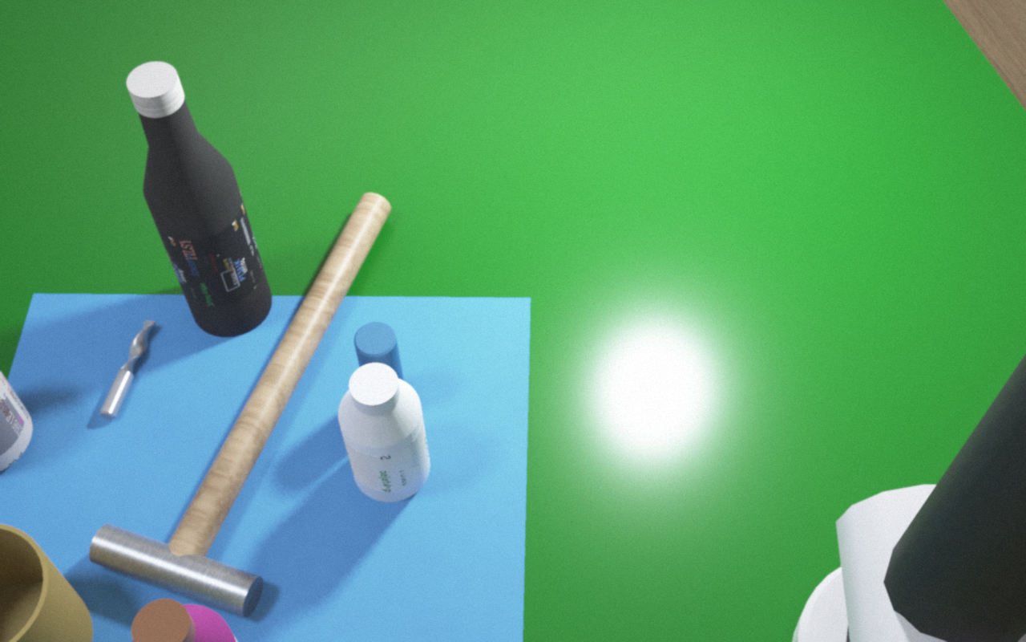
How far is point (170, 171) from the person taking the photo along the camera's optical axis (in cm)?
77.9

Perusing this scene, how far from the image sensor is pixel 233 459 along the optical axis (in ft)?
2.710

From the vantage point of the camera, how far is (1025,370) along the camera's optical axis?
49.4 cm

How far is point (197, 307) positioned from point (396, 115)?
25.5 cm

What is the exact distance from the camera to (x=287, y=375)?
86.5 centimetres

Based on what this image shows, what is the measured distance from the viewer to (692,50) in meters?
1.073

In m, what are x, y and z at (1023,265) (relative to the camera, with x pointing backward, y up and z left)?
(-0.935, 0.042, -0.385)

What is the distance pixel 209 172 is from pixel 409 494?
0.816 ft

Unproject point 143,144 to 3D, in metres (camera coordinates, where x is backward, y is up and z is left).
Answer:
(-1.024, 0.146, 0.305)

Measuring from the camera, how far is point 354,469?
817 millimetres

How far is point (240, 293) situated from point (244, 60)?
0.952 ft

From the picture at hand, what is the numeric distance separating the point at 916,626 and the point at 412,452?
0.323 metres

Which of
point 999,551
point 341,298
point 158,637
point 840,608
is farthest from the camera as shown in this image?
point 341,298

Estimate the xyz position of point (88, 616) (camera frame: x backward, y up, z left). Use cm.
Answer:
(-78.5, -18.7, 26.8)

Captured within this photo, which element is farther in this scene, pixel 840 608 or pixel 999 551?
pixel 840 608

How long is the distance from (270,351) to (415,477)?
161 mm

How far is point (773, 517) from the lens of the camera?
822 mm

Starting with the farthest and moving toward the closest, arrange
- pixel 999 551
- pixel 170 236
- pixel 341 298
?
1. pixel 341 298
2. pixel 170 236
3. pixel 999 551

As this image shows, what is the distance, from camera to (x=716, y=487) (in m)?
0.835

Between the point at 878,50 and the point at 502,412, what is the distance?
0.479 meters

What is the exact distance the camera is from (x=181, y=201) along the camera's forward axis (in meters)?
0.791

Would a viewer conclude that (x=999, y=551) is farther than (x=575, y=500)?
No
